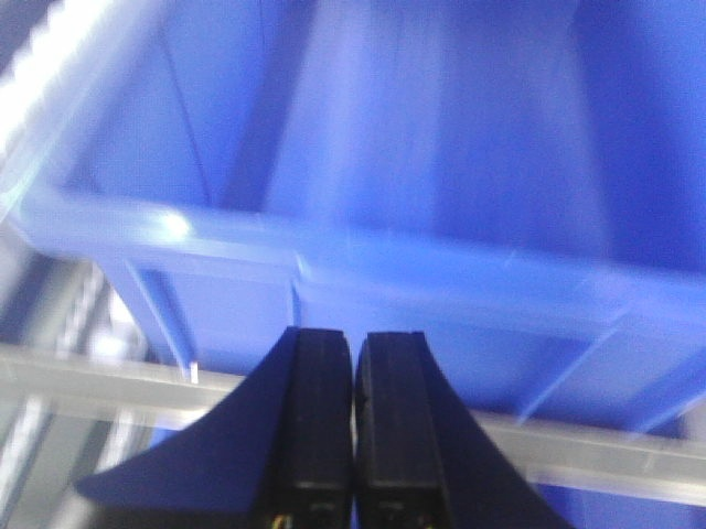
### depth from camera for the spot at (554, 254)
I need it in cm.
42.2

### What's the spatial distance between the blue crate at (441, 277) and the spot at (554, 254), in cm?
25.1

### In terms of depth, which comes first from the camera: the spot at (95, 33) or the blue crate at (441, 277)?
blue crate at (441, 277)

